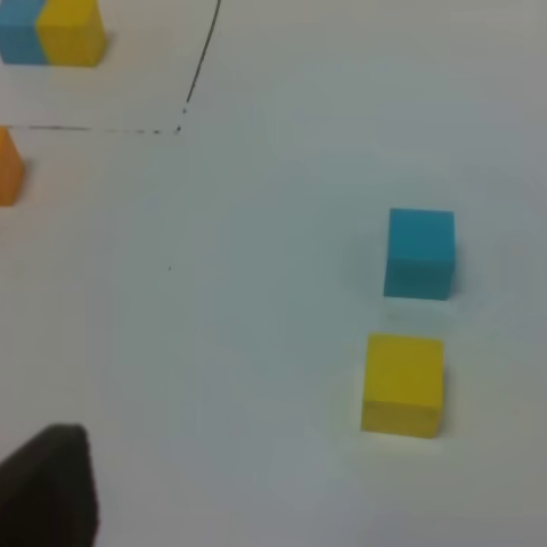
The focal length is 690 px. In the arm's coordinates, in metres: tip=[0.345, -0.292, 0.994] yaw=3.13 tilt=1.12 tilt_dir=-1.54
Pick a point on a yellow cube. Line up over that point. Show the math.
Yellow cube: at (403, 384)
Going straight down, the gripper lands: below the image
Gap right in the image ≈ 0.037 m
Gap up in the image ≈ 0.133 m
Image right, in the arm's axes = (cos(yaw), sin(yaw)) = (cos(3.13), sin(3.13)) = (-1.000, 0.012)
Image up, in the arm's axes = (-sin(yaw), cos(yaw)) = (-0.012, -1.000)
Move = gap right × image right + gap up × image up = 0.037 × (-1.000, 0.012) + 0.133 × (-0.012, -1.000) = (-0.039, -0.133) m
Target = tip + move = (0.345, -0.292) + (-0.039, -0.133) = (0.306, -0.425) m
Distance to move = √((-0.039)² + (-0.133)²) = 0.139 m
Lined up to begin with (within 0.02 m)? 0.139 ≥ 0.02, so no
